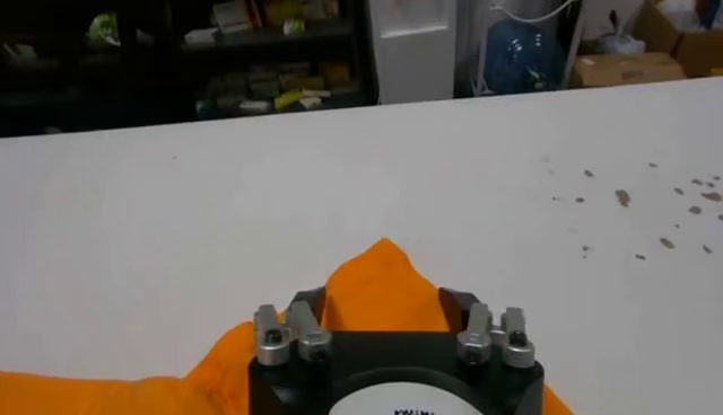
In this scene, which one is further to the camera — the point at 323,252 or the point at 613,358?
the point at 323,252

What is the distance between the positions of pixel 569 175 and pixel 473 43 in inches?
55.58

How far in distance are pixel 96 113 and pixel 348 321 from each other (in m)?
1.07

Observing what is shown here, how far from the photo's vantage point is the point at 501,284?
0.755 feet

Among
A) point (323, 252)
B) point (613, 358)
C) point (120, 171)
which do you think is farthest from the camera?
point (120, 171)

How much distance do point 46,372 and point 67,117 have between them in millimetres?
929

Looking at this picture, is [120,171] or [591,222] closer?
[591,222]

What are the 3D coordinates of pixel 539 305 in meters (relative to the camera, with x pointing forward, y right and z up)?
(0.217, 0.103, -0.057)

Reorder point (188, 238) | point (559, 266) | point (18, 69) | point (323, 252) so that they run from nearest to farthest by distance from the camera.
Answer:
point (559, 266)
point (323, 252)
point (188, 238)
point (18, 69)

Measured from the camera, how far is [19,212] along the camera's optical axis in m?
0.35

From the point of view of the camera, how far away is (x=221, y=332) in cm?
23.4

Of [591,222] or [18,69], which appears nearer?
[591,222]

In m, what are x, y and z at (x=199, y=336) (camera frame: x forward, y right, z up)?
(0.234, -0.106, -0.081)

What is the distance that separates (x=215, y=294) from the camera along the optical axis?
25.5 cm

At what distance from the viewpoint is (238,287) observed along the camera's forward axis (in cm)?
25.6

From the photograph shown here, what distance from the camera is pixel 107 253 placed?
0.971ft

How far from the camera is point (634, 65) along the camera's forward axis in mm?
1315

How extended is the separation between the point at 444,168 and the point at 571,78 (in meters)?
1.37

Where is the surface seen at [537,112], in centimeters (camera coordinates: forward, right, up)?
(34.6, 16.1, 9.1)

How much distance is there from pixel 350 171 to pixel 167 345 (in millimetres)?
187

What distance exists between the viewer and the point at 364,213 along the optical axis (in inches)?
11.31

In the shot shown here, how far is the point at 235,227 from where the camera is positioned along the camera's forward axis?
29.7cm

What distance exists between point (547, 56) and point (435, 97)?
1.390ft
